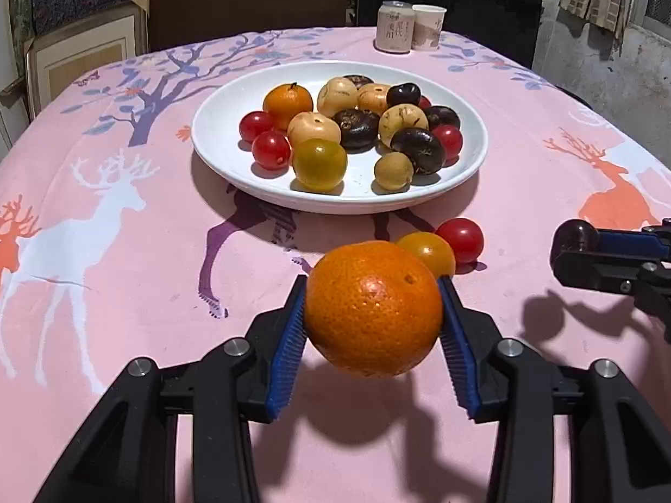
can you tell me if the white plate near (218, 144) is down or up from the yellow-orange tomato near (424, 245) in the picture?
Up
Does the orange near (372, 301) measure more than 90 millimetres in width?
No
If the robot picked up the yellow-orange tomato near (424, 245), would it need to carry it left or right to reach the white plate near (218, 144)?
Left
Going by the photo, to move the white plate near (218, 144) to where the orange near (372, 301) is, would you go right or left?
Right
relative to the white plate near (218, 144), is the orange near (372, 301) down or up in the photo
Down
In terms of the image's left and right, which way does the red tomato near (459, 232) go to reach the white plate near (218, 144)?
Left
